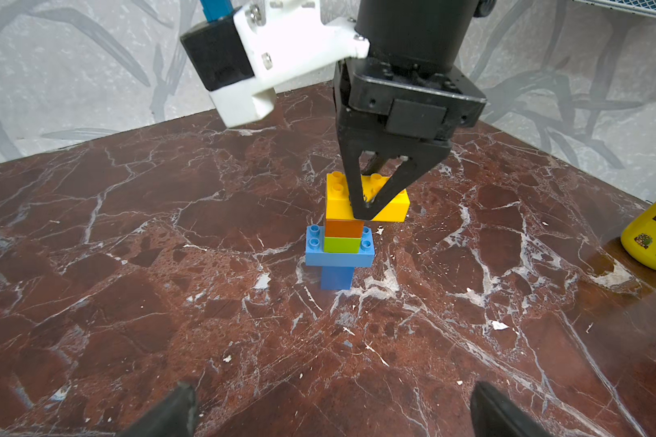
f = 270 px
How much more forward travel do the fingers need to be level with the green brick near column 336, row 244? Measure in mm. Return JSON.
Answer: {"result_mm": 153}
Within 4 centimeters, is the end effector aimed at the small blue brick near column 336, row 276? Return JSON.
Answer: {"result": false}
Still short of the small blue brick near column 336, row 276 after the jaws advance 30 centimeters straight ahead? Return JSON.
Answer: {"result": false}
